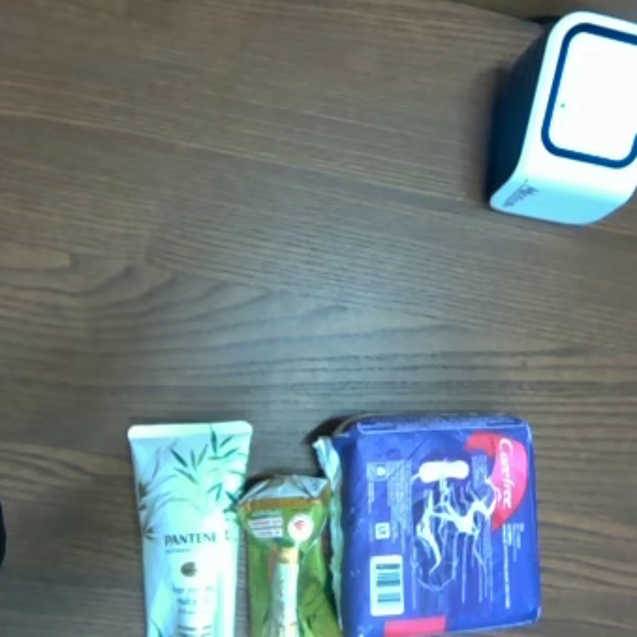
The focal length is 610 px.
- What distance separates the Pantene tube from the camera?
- about 37.8 cm
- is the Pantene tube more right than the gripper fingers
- nope
